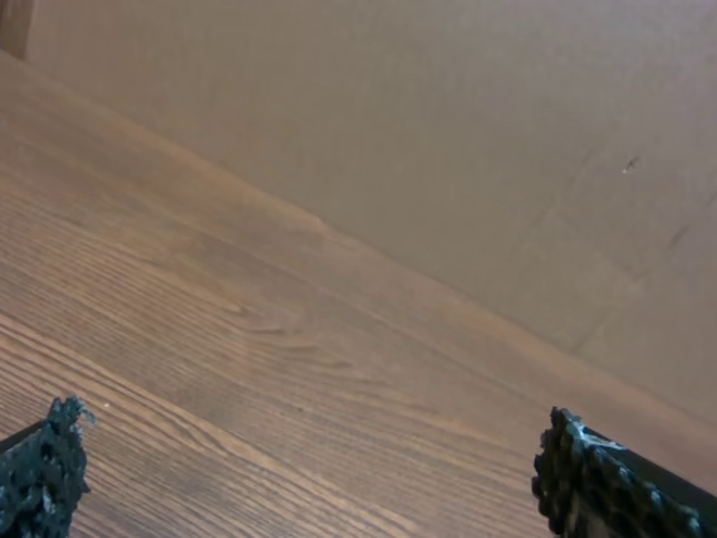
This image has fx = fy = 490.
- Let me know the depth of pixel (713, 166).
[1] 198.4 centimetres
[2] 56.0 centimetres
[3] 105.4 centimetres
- 2
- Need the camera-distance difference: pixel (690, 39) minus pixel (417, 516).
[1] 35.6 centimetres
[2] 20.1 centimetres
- 2
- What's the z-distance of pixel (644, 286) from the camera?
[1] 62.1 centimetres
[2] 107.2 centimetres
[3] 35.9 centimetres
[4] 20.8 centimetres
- 1
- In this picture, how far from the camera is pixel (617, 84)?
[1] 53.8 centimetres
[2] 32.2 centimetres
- 1
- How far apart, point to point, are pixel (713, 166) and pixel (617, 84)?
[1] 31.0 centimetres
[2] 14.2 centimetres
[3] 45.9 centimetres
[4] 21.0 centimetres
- 2
